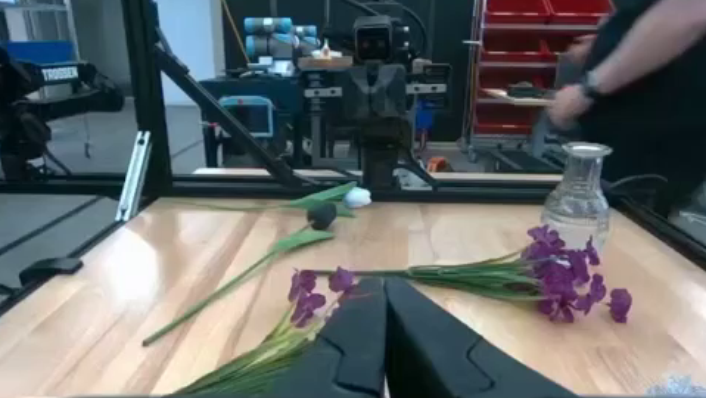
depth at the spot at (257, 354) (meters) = 0.337
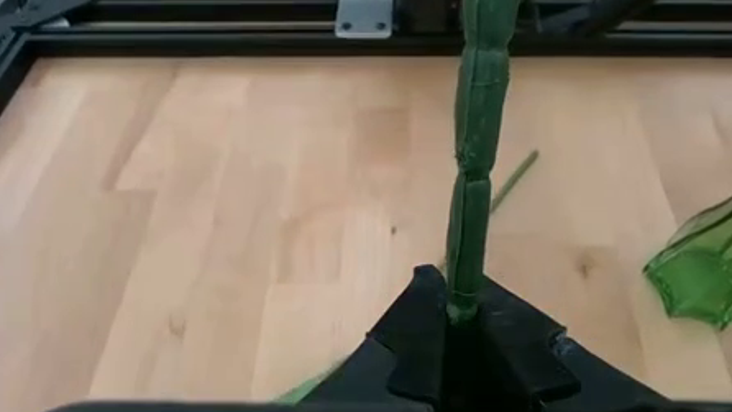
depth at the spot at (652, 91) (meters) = 0.437
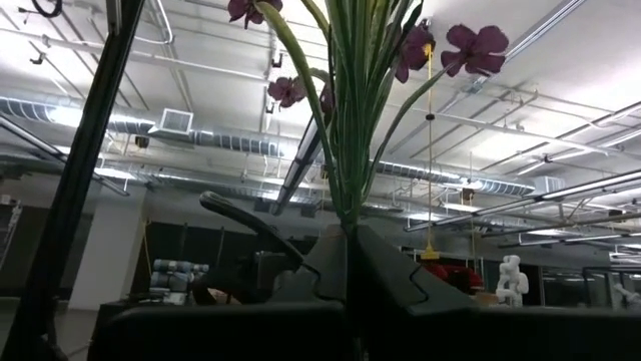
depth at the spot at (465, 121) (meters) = 3.467
